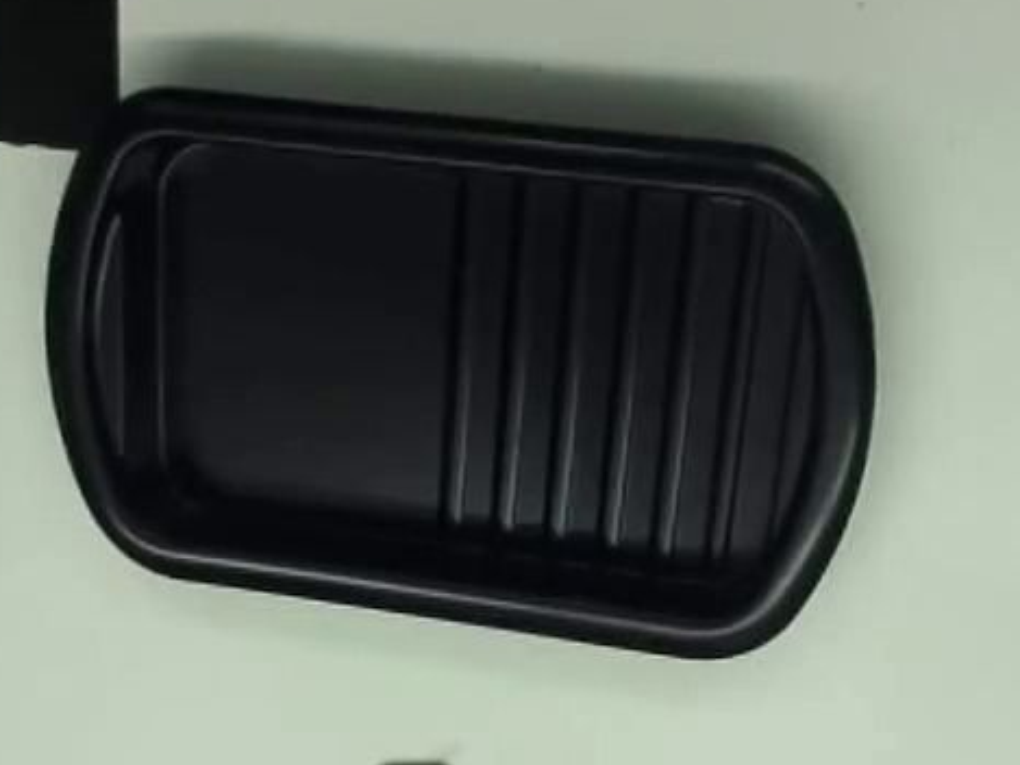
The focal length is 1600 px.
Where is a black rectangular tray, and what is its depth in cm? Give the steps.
Pixel: (309, 337)
Edge pixels: (46, 334), (875, 418)
Apparent size = √((875 − 46)² + (418 − 334)²) = 833 px
True size ≈ 25.8 cm
Depth = focal length × true size ÷ apparent size = 1600 × 25.8 ÷ 833 = 49.6 cm
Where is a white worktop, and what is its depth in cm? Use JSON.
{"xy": [1014, 744], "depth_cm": 50.2}
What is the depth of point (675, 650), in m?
0.494
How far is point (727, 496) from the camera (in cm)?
49.1
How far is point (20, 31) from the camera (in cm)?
50.0
